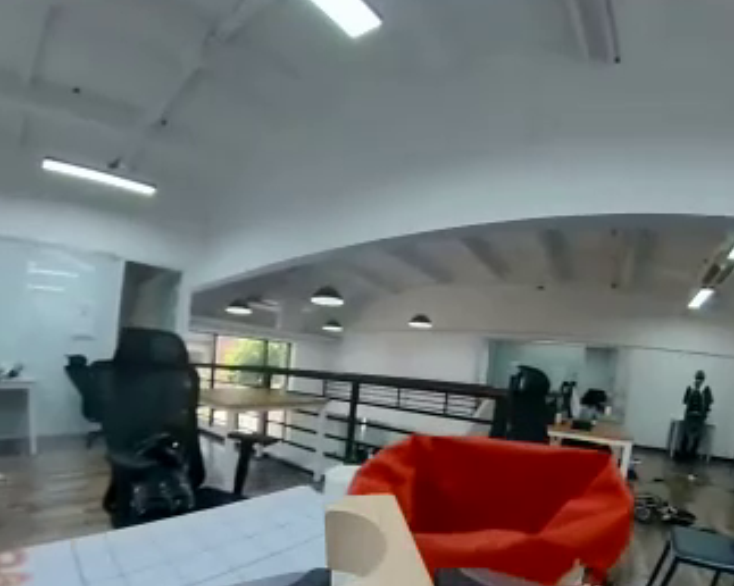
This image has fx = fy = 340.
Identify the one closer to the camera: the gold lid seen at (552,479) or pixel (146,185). I can't find the gold lid in this picture.
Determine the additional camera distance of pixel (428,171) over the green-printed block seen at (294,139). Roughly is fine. I can't tell, because I don't see any green-printed block.
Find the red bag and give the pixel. (482,500)
